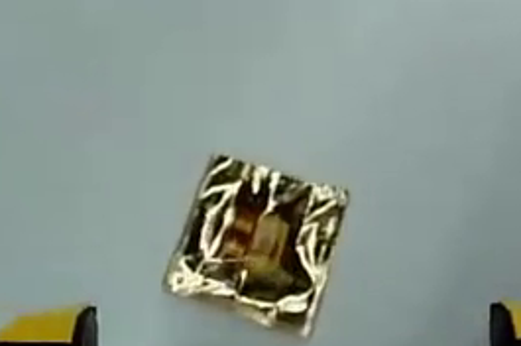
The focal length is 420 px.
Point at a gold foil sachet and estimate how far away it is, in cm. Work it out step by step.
Pixel: (262, 229)
Opposite edges: (187, 220), (330, 265)
Apparent span = √((330 - 187)² + (265 - 220)²) = 150 px
True span ≈ 6.2 cm
Distance from the camera = focal length · true span / apparent span = 420 · 6.2 / 150 = 17.4 cm
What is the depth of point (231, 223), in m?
0.169
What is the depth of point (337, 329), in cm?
14.6
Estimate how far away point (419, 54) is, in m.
0.201
